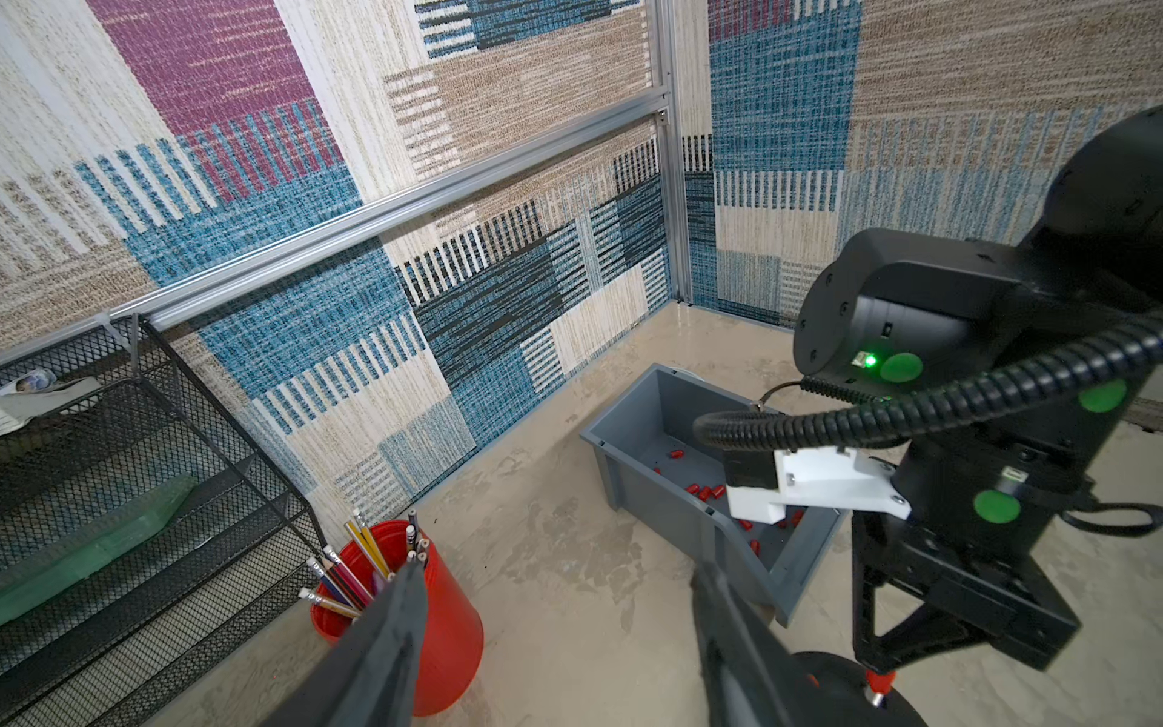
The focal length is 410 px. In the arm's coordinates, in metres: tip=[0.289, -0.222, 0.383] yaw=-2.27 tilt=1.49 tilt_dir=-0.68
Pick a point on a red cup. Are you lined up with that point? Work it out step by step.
Red cup: at (454, 632)
Spot straight below the gripper: below the image
Offset right in the image ≈ -0.178 m
Offset up in the image ≈ 0.143 m
Image right, in the arm's axes = (cos(yaw), sin(yaw)) = (cos(-2.27), sin(-2.27)) = (-0.644, -0.765)
Image up, in the arm's axes = (-sin(yaw), cos(yaw)) = (0.765, -0.644)
Move = offset right × image right + offset up × image up = -0.178 × (-0.644, -0.765) + 0.143 × (0.765, -0.644) = (0.224, 0.044) m
Target = tip + move = (0.289, -0.222) + (0.224, 0.044) = (0.513, -0.178) m
Length of the move = √(0.224² + 0.044²) = 0.228 m
Lined up (within 0.02 m)? 0.228 ≥ 0.02, so no
